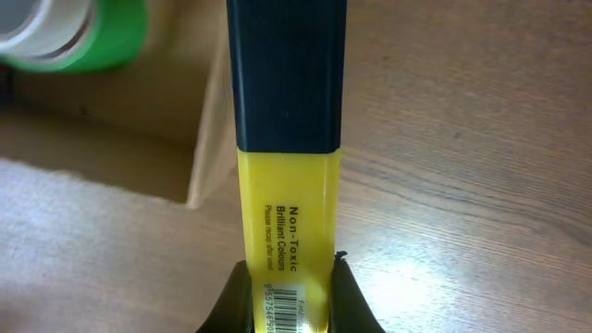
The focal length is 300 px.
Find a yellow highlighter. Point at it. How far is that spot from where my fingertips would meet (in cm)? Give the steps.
Where the fingertips would meet: pixel (292, 275), depth ~ 9.5 cm
Yellow highlighter: pixel (287, 32), depth ~ 5.8 cm
Forward = object depth - fingertip depth = 5.8 - 9.5 = -3.7 cm
Right of the fingertips ~ -0.1 cm
Down from the fingertips ~ -6.1 cm
Total distance = sqrt(forward**2 + right**2 + down**2) = sqrt((-3.7)**2 + (-0.1)**2 + (-6.1)**2) = 7.1 cm
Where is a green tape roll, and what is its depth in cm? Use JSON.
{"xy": [107, 46], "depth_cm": 19.2}
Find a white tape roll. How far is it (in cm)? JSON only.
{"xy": [40, 30], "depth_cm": 15.5}
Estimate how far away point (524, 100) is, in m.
0.226
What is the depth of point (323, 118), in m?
0.064
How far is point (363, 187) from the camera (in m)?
0.250
